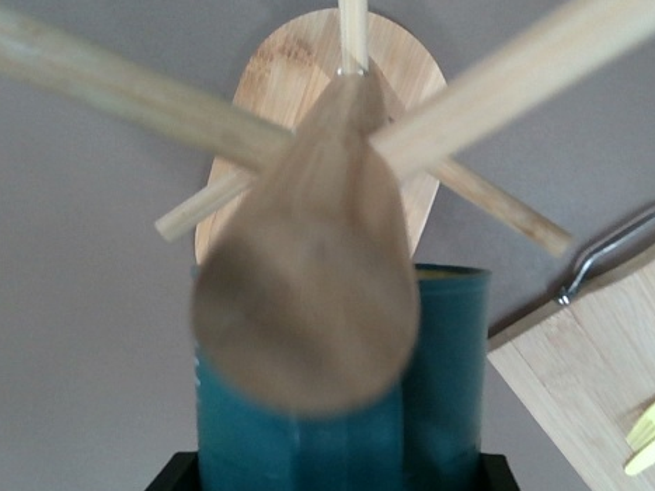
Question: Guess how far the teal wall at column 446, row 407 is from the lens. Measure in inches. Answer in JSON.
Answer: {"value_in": 4.7}

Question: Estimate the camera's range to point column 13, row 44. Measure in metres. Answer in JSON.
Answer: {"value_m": 0.088}

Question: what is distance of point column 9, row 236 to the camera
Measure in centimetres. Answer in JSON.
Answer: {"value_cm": 38.0}

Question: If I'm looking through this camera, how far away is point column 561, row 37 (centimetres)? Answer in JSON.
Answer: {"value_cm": 7.2}

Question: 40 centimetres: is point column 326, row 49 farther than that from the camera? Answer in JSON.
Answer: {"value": false}

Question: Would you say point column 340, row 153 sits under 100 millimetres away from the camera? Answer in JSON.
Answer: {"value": true}

